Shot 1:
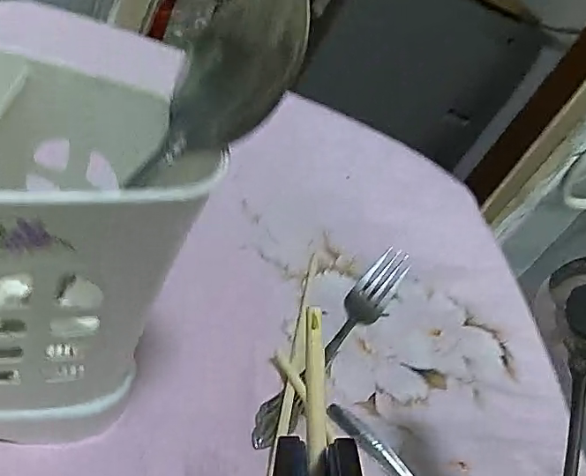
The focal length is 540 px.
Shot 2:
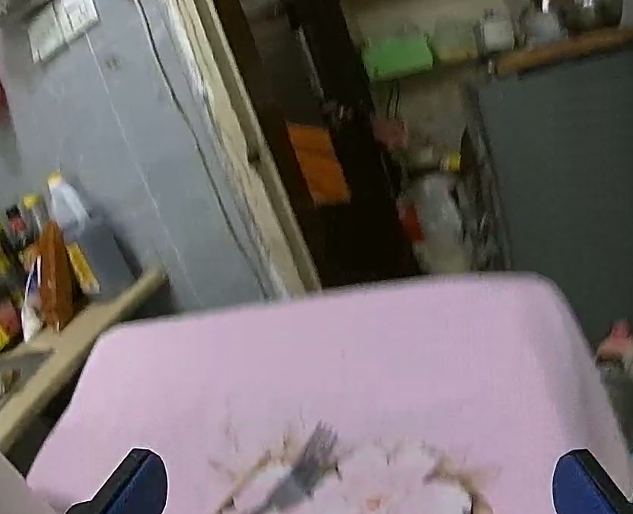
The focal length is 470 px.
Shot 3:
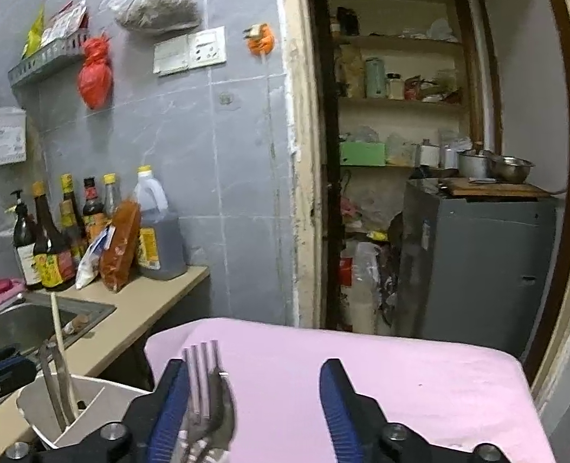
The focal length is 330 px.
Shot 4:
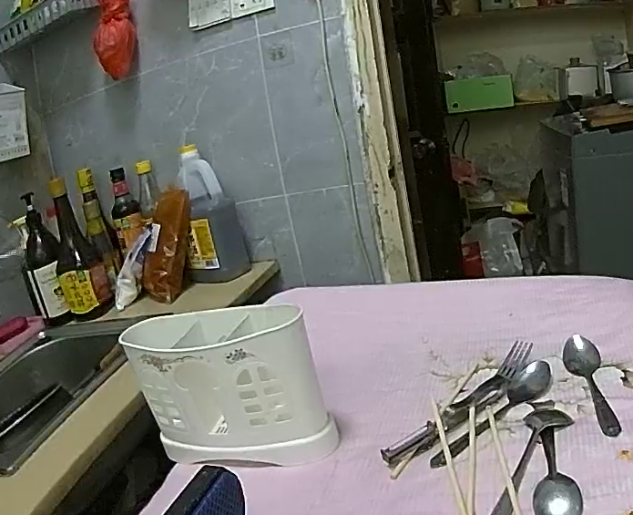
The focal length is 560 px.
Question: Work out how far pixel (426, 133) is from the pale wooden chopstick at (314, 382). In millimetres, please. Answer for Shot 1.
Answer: Looks like 1212 millimeters.

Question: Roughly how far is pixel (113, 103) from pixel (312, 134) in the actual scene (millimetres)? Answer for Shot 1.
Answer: Around 295 millimeters.

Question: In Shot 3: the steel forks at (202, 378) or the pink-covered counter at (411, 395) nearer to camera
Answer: The nearer one is the steel forks.

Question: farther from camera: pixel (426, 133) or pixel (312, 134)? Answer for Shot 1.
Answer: Pixel (426, 133) is farther.

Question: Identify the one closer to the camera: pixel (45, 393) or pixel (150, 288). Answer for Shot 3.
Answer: Pixel (45, 393), by the look of it.

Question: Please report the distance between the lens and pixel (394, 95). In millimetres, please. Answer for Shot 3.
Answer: Roughly 1722 millimeters.

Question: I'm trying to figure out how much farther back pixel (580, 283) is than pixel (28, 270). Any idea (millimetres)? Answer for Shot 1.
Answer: Pixel (580, 283) is farther by 40 millimeters.

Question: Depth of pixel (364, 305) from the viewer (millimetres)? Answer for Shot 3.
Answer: Looks like 1634 millimeters.

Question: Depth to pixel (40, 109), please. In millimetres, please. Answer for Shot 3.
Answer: Roughly 763 millimeters.

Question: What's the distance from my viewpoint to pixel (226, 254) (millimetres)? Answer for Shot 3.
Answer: It's roughly 750 millimeters from the lens.

